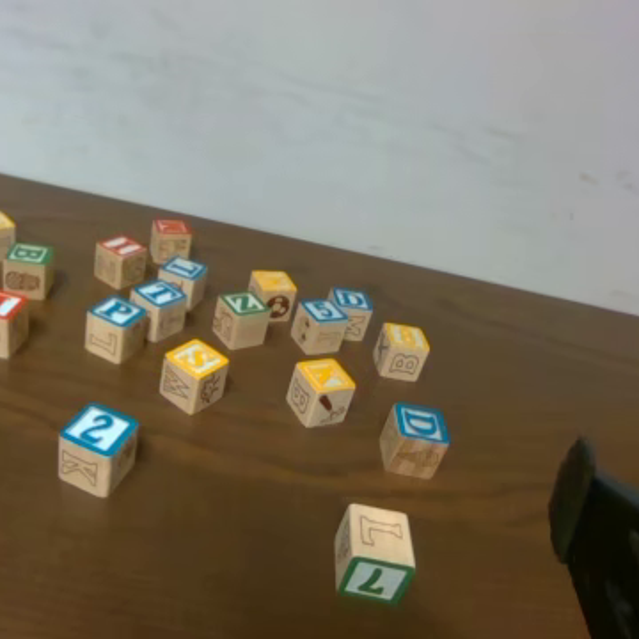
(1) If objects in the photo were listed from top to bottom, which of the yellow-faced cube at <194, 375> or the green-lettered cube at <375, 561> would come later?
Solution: the green-lettered cube
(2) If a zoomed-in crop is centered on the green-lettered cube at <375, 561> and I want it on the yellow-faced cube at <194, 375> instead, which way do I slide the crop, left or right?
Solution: left
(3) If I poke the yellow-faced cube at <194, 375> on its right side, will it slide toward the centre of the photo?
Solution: no
